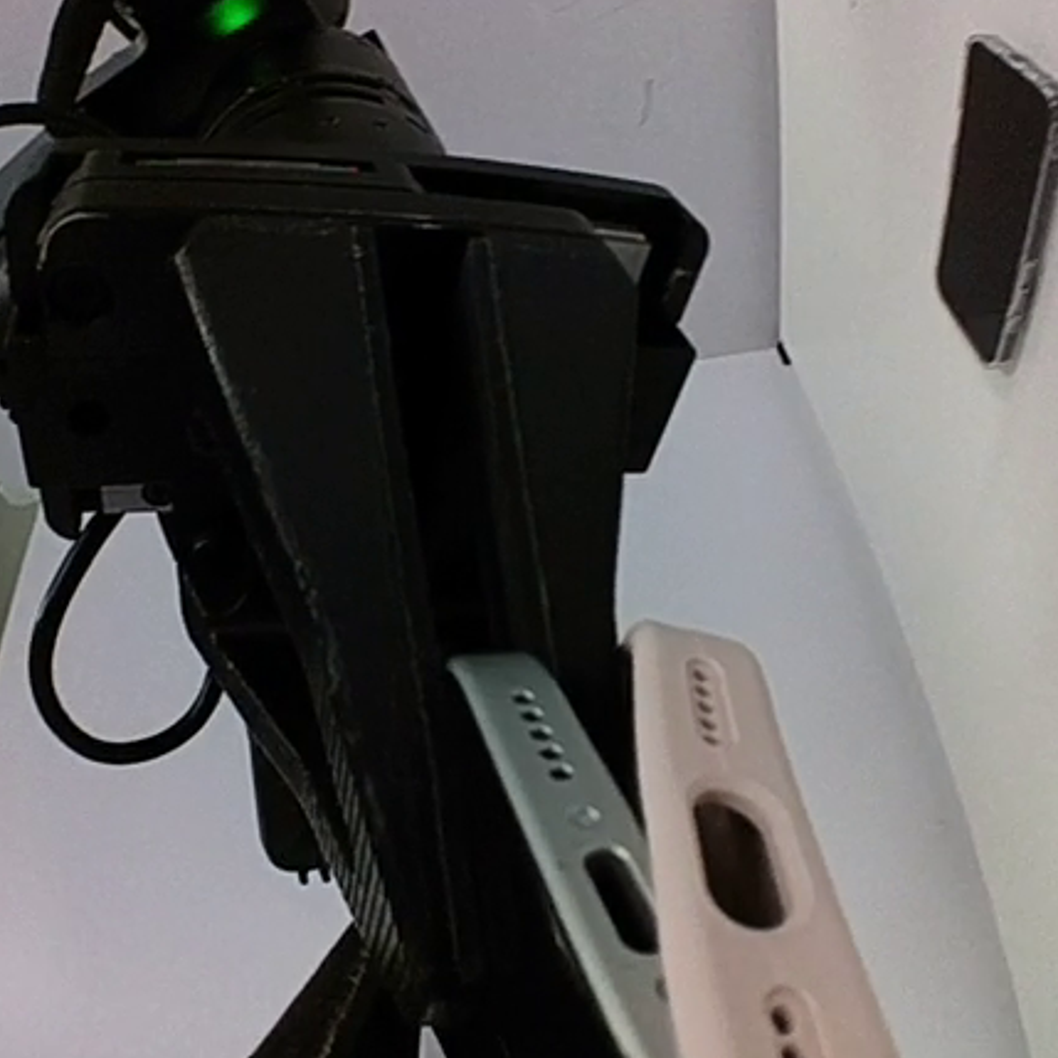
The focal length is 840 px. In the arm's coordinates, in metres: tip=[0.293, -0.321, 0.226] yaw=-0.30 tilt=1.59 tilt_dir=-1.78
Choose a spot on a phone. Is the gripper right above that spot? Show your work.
Phone: pixel (548, 770)
Going straight down, the gripper lands: right of the image
Error right in the image ~ -0.045 m
Error up in the image ~ 0.012 m
Image right, in the arm's axes = (cos(yaw), sin(yaw)) = (cos(-0.30), sin(-0.30)) = (0.955, -0.296)
Image up, in the arm's axes = (-sin(yaw), cos(yaw)) = (0.296, 0.955)
Move = error right * image right + error up * image up = -0.045 * (0.955, -0.296) + 0.012 * (0.296, 0.955) = (-0.039, 0.025) m
Target = tip + move = (0.293, -0.321) + (-0.039, 0.025) = (0.254, -0.296) m
Length of the move = sqrt((-0.039)**2 + 0.025**2) = 0.046 m
Lined up (within 0.02 m)? 0.046 >= 0.02, so no
